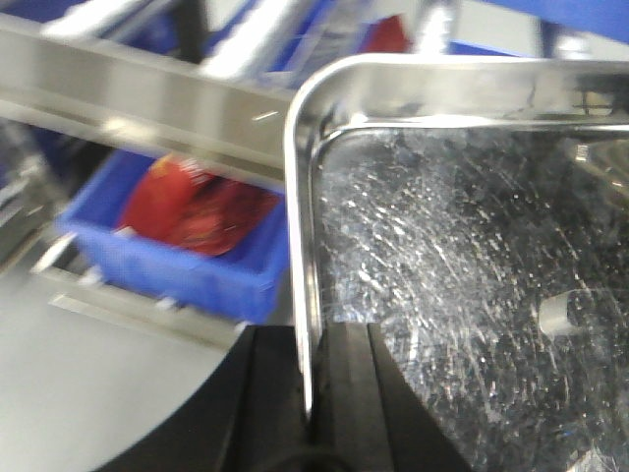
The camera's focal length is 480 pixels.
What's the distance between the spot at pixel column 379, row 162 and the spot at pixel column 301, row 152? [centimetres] 3.1 centimetres.
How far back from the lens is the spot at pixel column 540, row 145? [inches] 7.6 inches.
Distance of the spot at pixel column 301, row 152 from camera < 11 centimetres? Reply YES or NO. NO.
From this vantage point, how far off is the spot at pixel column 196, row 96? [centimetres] 41.4 centimetres.
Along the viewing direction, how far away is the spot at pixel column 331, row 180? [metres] 0.183 metres.
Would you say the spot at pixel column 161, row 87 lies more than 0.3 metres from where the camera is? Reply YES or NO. YES.
